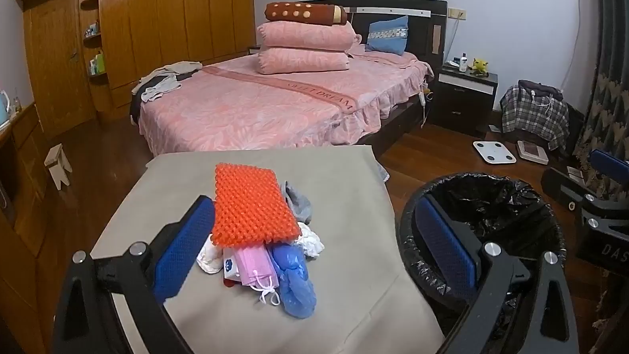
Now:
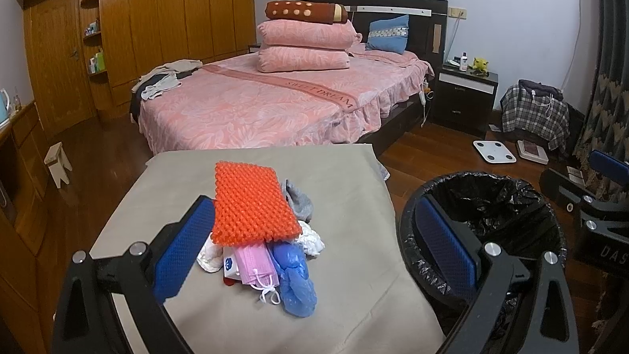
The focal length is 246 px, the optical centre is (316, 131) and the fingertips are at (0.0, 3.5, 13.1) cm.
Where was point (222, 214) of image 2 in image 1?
[221, 216]
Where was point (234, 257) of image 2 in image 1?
[234, 259]
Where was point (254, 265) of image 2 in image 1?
[254, 266]
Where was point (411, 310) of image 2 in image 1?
[410, 311]
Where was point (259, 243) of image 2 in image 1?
[259, 244]
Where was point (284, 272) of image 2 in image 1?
[284, 273]
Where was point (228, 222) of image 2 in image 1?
[227, 223]
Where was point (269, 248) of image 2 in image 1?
[268, 250]
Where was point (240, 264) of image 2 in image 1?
[240, 265]
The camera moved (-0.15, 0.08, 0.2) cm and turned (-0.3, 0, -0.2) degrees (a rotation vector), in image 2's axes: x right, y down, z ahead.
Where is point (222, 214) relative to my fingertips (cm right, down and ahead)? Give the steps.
Same point in image 1: (221, 216)
Lens distortion: too large to triangulate
Depth ≈ 26.7 cm
Right of the camera ≈ -11.3 cm
Down from the camera ≈ 9.9 cm
From the fingertips = (right, down, depth) - fingertips = (-11.3, 9.9, 26.7) - (0.0, 3.5, 13.1) = (-11.3, 6.4, 13.6) cm
Between the fingers? no
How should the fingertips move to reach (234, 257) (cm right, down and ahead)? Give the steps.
Same point in image 1: (234, 259)
Lens distortion: too large to triangulate
Depth ≈ 26.3 cm
Right of the camera ≈ -10.1 cm
Down from the camera ≈ 15.6 cm
From the fingertips = (right, down, depth) - fingertips = (-10.1, 15.6, 26.3) - (0.0, 3.5, 13.1) = (-10.1, 12.1, 13.2) cm
Between the fingers? no
